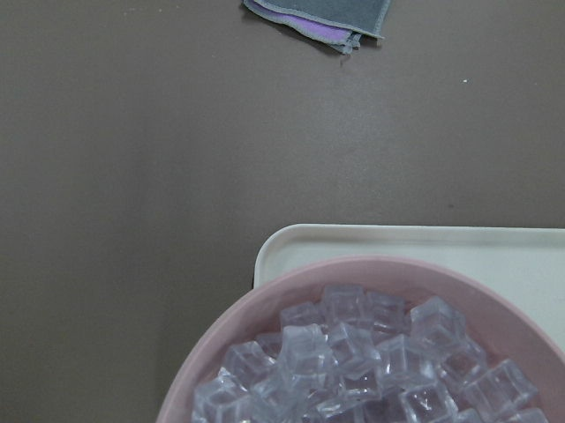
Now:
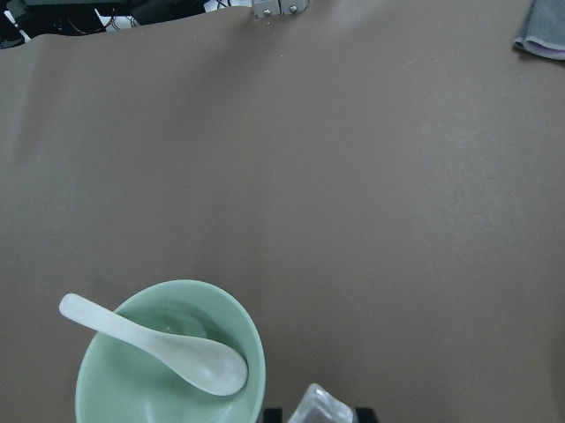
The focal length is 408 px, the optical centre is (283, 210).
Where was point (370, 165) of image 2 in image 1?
[51, 122]
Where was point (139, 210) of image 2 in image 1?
out of view
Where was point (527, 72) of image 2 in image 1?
[240, 33]
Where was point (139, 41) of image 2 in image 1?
out of view
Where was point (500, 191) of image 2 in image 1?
[171, 160]
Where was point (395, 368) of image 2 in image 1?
[9, 344]
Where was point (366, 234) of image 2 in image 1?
[23, 200]
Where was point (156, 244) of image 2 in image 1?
out of view
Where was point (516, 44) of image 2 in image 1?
[242, 1]
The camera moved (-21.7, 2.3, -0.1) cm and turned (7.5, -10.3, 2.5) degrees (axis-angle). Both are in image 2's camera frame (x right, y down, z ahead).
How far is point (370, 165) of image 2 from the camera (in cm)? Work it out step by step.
Match in image 1: (51, 122)
Lens distortion: small
Corrected for the turn = (51, 122) rotated by (-7.5, 10.3, -2.5) degrees = (141, 189)
Shift in x = 141 − 370 = -229 px
Pixels from centre = 141 − 283 = -142 px
Depth = (focal length × move right − pixels from centre × move ahead) / shift = (408 × (-21.7) − (-142) × (-0.1)) / (-229) = (-8853.6 − 14.2) / (-229) = -8867.8 / (-229) = 38.7 cm
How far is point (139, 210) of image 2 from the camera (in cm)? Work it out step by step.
Match in image 1: out of view, so can't triangulate
Estimated depth ≈ 41.4 cm
